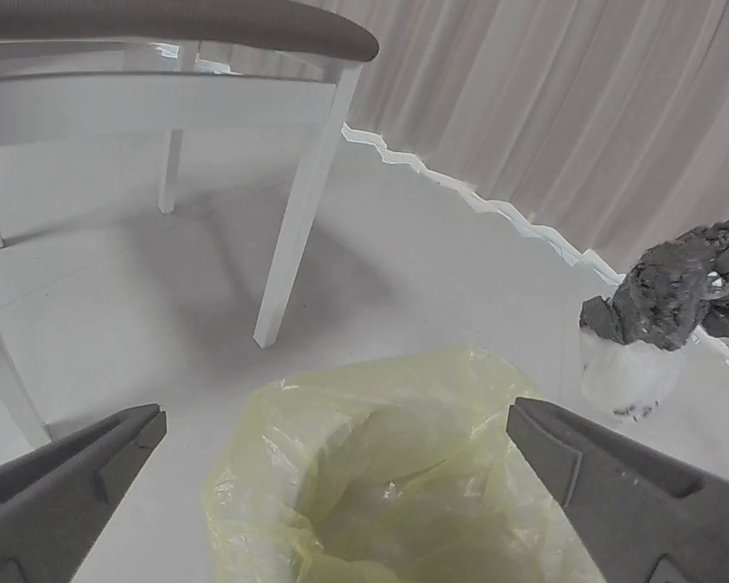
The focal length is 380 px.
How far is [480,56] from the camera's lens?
1.058 metres

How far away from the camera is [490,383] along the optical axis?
305 mm

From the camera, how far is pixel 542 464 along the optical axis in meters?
0.082

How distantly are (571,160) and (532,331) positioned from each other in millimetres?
645

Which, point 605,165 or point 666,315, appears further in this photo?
point 605,165

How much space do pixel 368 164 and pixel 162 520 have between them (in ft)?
3.798

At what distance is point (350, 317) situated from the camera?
2.222 feet

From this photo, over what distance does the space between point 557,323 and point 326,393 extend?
0.825m

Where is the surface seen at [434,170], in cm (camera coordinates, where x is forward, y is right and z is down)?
(134.6, 26.6, -44.2)

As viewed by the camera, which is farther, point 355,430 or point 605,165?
point 605,165

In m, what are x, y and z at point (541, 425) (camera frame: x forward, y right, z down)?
(0.085, 0.042, 0.033)

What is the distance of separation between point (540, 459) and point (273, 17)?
271 millimetres

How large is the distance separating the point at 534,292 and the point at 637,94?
2.366ft

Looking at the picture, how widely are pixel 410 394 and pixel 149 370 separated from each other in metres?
0.368

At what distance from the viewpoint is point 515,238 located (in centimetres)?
119.1

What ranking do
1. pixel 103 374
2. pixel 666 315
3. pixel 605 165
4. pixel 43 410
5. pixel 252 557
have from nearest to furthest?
pixel 252 557 → pixel 666 315 → pixel 43 410 → pixel 103 374 → pixel 605 165

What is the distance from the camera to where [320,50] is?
248 mm

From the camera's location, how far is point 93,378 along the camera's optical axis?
16.36 inches

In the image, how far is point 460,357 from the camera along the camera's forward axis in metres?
0.313

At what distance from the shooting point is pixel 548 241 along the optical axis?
50.87 inches

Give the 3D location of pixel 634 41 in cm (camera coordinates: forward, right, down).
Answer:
(84.3, 84.5, -70.5)

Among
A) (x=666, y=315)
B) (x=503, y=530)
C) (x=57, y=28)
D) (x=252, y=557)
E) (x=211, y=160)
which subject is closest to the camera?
(x=57, y=28)

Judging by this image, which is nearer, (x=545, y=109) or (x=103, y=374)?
(x=103, y=374)
